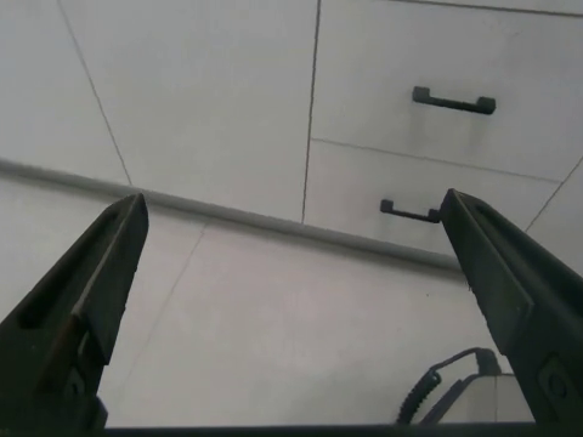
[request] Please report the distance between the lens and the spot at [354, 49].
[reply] About 533 mm
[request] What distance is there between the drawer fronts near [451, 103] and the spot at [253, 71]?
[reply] About 280 mm
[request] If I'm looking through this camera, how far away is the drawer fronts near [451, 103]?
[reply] About 537 mm
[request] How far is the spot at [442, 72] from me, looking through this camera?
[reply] About 529 mm
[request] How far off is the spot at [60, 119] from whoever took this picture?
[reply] About 766 mm
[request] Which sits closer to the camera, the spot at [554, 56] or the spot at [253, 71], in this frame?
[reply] The spot at [554, 56]
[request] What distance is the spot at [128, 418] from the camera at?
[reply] About 663 mm
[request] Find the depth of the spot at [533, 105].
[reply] About 534 mm
